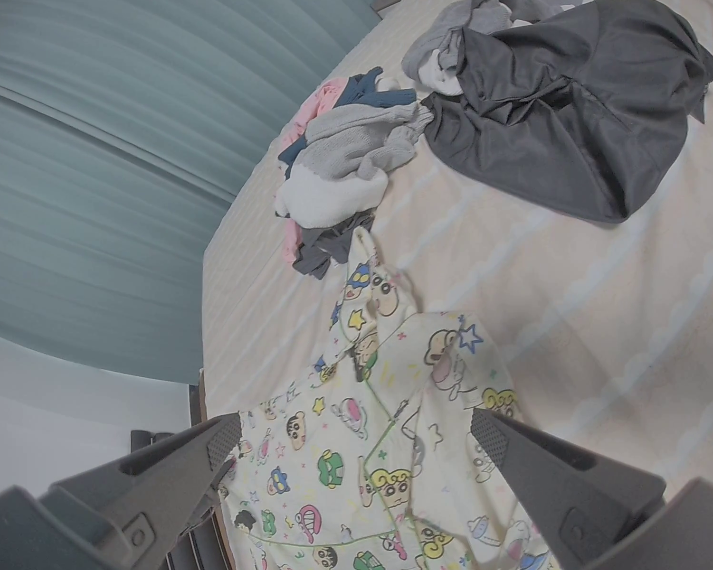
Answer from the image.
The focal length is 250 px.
### Which has the larger depth value, the spot at (247, 138) or the spot at (265, 247)?
Options: the spot at (247, 138) | the spot at (265, 247)
the spot at (247, 138)

### Which has the larger depth value, the spot at (371, 148) or the spot at (554, 256)?
Options: the spot at (554, 256) | the spot at (371, 148)
the spot at (371, 148)

### Which has the larger depth value, the spot at (143, 290) or the spot at (365, 78)?
Options: the spot at (365, 78) | the spot at (143, 290)
the spot at (143, 290)

### How far does the spot at (365, 78) sit from the spot at (371, 148)?
Options: 0.288 m | 0.154 m | 0.540 m
0.154 m

### If I'm looking through this camera, how far away is the spot at (300, 332)?
Options: 0.381 m | 0.199 m
0.381 m

### Straight-line distance, the spot at (265, 247) to the spot at (554, 256)?
Options: 0.572 m | 0.285 m
0.572 m

